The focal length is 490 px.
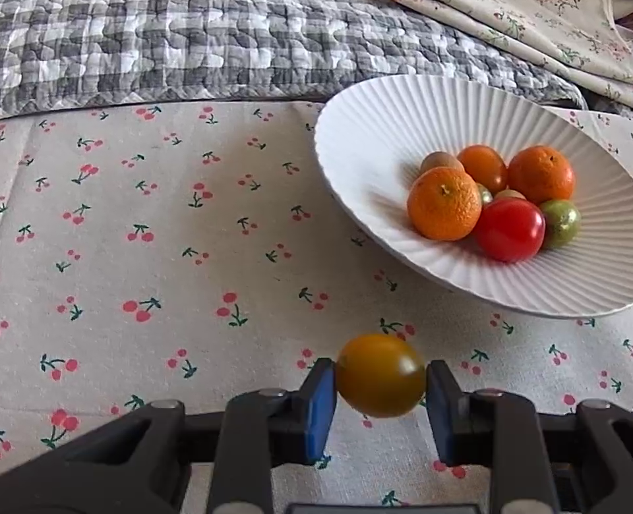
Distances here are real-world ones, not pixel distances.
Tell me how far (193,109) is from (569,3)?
47.4 centimetres

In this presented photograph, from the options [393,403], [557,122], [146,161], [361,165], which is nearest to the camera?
[393,403]

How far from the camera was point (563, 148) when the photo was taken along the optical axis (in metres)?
0.31

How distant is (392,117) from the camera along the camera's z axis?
0.994 ft

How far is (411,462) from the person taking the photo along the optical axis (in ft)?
0.58

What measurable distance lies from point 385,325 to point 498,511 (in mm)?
161

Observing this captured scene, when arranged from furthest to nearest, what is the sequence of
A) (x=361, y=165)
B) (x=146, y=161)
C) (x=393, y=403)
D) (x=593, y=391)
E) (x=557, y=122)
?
(x=557, y=122) → (x=146, y=161) → (x=361, y=165) → (x=593, y=391) → (x=393, y=403)

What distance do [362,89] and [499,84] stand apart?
0.16 metres

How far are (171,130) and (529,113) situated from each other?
25.1 centimetres

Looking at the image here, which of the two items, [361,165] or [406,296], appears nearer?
[406,296]

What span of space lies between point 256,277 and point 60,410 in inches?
4.32

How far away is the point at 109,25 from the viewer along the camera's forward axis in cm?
30.8

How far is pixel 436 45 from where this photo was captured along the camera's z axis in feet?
1.24

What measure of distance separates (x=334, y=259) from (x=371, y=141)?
82 millimetres

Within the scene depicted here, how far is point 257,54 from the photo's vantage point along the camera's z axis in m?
0.33

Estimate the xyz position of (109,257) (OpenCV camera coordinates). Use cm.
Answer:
(-10.3, 0.0, 22.9)

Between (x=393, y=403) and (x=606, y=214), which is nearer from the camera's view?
(x=393, y=403)

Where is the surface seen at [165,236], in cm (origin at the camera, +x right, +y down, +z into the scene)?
(-7.8, -1.0, 24.3)

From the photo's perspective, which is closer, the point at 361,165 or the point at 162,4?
the point at 361,165

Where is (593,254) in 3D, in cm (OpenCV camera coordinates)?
(15.7, -0.1, 24.8)

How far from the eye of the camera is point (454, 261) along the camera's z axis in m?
0.22

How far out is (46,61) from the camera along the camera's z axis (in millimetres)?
291

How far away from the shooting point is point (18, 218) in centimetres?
23.8
